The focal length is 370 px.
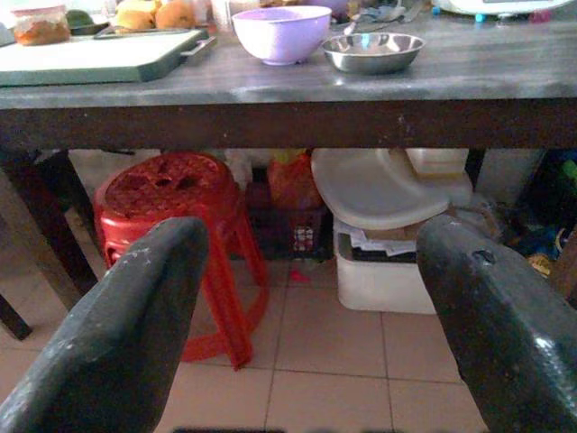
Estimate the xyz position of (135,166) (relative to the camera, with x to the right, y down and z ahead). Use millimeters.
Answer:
(-339, -109, 804)

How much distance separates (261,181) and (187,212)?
46.2 centimetres

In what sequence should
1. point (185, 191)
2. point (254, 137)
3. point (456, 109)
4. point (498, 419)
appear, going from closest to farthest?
1. point (498, 419)
2. point (456, 109)
3. point (254, 137)
4. point (185, 191)

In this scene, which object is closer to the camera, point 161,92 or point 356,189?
point 161,92

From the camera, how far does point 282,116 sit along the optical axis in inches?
17.86

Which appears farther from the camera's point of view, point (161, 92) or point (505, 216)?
point (505, 216)

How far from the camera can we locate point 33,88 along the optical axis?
1.607 ft

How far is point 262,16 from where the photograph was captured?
54.5 cm

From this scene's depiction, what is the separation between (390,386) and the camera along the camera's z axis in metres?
0.854

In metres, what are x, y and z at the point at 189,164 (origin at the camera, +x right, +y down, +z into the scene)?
(-0.217, -0.111, 0.792)

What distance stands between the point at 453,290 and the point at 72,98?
51.8cm

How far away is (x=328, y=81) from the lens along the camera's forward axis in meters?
0.436

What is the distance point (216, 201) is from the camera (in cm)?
70.9

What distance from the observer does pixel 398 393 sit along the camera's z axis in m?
0.841

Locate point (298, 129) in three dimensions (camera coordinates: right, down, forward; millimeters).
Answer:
(10, -110, 469)

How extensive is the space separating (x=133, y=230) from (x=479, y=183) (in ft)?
3.478

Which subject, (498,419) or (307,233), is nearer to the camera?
(498,419)

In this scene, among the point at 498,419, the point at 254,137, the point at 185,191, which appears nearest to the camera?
the point at 498,419

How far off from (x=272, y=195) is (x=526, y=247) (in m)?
0.722

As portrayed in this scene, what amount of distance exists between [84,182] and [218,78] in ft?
3.012

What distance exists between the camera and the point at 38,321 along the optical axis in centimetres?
105.4

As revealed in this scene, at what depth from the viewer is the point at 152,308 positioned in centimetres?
6.5

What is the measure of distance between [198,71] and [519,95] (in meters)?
0.399
